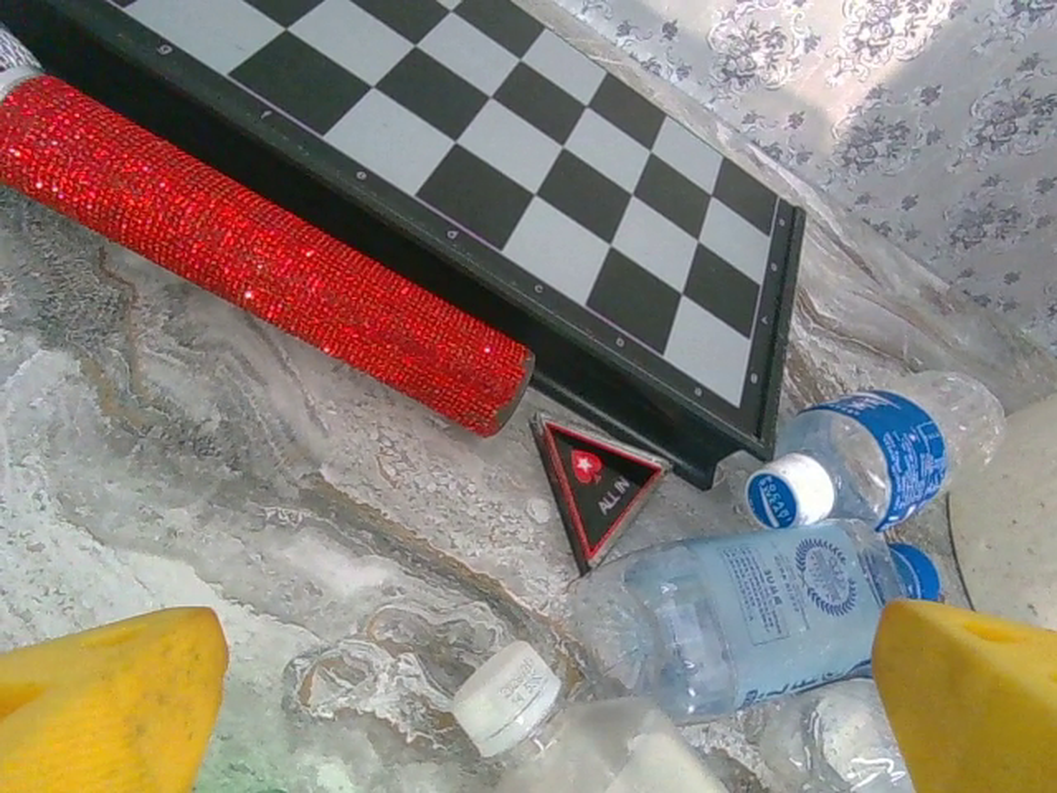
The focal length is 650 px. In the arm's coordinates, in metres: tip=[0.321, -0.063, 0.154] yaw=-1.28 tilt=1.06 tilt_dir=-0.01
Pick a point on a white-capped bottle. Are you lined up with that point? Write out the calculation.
White-capped bottle: at (512, 702)
Going straight down, the gripper lands at: (341, 714)
Error right in the picture: about 0.038 m
Error up in the picture: about 0.001 m
Picture right, in the arm's axes = (cos(yaw), sin(yaw)) = (cos(-1.28), sin(-1.28)) = (0.287, -0.958)
Picture up, in the arm's axes = (-sin(yaw), cos(yaw)) = (0.958, 0.287)
Move = error right * picture right + error up * picture up = 0.038 * (0.287, -0.958) + 0.001 * (0.958, 0.287) = (0.012, -0.036) m
New position = tip + move = (0.321, -0.063) + (0.012, -0.036) = (0.333, -0.099) m
Distance to move = sqrt(0.012^2 + (-0.036)^2) = 0.038 m
Lined up (within 0.02 m)? 0.038 >= 0.02, so no
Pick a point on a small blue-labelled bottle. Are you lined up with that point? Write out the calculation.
Small blue-labelled bottle: at (867, 463)
Going straight down, the gripper lands at: (341, 714)
Error right in the picture: about 0.192 m
Error up in the picture: about 0.099 m
Picture right, in the arm's axes = (cos(yaw), sin(yaw)) = (cos(-1.28), sin(-1.28)) = (0.287, -0.958)
Picture up, in the arm's axes = (-sin(yaw), cos(yaw)) = (0.958, 0.287)
Move = error right * picture right + error up * picture up = 0.192 * (0.287, -0.958) + 0.099 * (0.958, 0.287) = (0.150, -0.156) m
New position = tip + move = (0.321, -0.063) + (0.150, -0.156) = (0.471, -0.219) m
Distance to move = sqrt(0.150^2 + (-0.156)^2) = 0.216 m
Lined up (within 0.02 m)? 0.216 >= 0.02, so no
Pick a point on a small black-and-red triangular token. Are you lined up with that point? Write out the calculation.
Small black-and-red triangular token: at (595, 484)
Going straight down, the gripper lands at: (341, 714)
Error right in the picture: about 0.088 m
Error up in the picture: about 0.089 m
Picture right, in the arm's axes = (cos(yaw), sin(yaw)) = (cos(-1.28), sin(-1.28)) = (0.287, -0.958)
Picture up, in the arm's axes = (-sin(yaw), cos(yaw)) = (0.958, 0.287)
Move = error right * picture right + error up * picture up = 0.088 * (0.287, -0.958) + 0.089 * (0.958, 0.287) = (0.111, -0.059) m
New position = tip + move = (0.321, -0.063) + (0.111, -0.059) = (0.432, -0.122) m
Distance to move = sqrt(0.111^2 + (-0.059)^2) = 0.126 m
Lined up (within 0.02 m)? 0.126 >= 0.02, so no
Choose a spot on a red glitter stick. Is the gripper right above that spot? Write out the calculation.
Red glitter stick: at (265, 248)
Going straight down, the gripper lands at: (341, 714)
Error right in the picture: about -0.055 m
Error up in the picture: about 0.134 m
Picture right, in the arm's axes = (cos(yaw), sin(yaw)) = (cos(-1.28), sin(-1.28)) = (0.287, -0.958)
Picture up, in the arm's axes = (-sin(yaw), cos(yaw)) = (0.958, 0.287)
Move = error right * picture right + error up * picture up = -0.055 * (0.287, -0.958) + 0.134 * (0.958, 0.287) = (0.113, 0.091) m
New position = tip + move = (0.321, -0.063) + (0.113, 0.091) = (0.434, 0.028) m
Distance to move = sqrt(0.113^2 + 0.091^2) = 0.145 m
Lined up (within 0.02 m)? 0.145 >= 0.02, so no
